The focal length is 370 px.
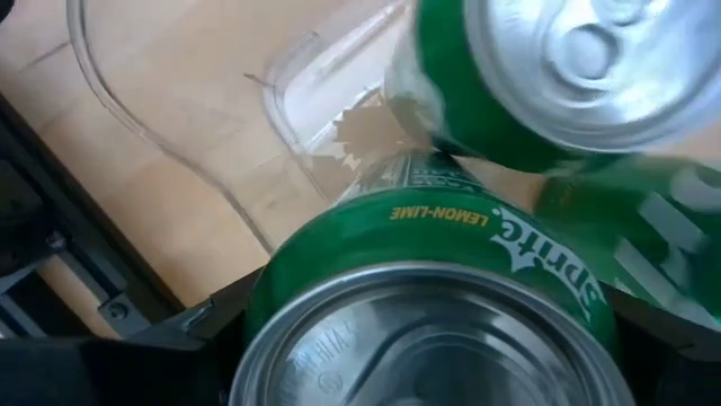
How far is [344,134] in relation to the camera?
7.77 inches

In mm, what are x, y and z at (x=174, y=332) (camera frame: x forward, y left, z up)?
(61, 32, -21)

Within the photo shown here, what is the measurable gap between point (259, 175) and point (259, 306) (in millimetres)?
146

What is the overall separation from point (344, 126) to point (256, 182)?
5.7cm

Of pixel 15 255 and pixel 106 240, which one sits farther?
pixel 106 240

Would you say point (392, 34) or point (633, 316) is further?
point (392, 34)

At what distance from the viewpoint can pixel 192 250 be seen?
20.5 cm

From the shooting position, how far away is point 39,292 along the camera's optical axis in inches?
7.31

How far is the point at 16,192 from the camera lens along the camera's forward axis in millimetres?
168

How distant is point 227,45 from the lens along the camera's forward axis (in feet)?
0.62

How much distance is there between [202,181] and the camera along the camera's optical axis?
0.20 metres

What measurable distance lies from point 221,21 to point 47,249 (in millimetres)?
141

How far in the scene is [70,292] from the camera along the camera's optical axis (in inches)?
7.49

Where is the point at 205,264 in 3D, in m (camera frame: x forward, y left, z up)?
(0.206, 0.090, -0.032)

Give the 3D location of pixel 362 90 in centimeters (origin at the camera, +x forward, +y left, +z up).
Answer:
(19.3, 0.1, 6.2)

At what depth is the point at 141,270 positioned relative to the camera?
19.4 centimetres

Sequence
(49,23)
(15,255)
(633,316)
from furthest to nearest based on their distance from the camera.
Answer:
(49,23)
(15,255)
(633,316)

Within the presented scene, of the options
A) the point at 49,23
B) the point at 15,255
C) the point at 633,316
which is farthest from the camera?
the point at 49,23

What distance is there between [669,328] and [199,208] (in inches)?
7.93

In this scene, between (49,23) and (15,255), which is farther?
(49,23)

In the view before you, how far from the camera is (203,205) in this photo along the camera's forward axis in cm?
20.2

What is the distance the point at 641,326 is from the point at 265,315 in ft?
0.21

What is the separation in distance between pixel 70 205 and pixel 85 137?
1.61 inches
